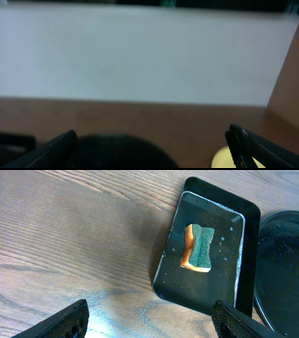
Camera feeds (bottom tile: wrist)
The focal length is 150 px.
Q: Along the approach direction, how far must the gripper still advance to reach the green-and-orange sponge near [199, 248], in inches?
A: Roughly 7.8 in
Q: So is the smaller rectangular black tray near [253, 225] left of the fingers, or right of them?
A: Right
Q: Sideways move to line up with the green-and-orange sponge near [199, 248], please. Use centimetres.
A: Right by 9.3 cm
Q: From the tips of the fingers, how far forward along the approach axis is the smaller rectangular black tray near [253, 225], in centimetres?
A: Roughly 26.3 cm
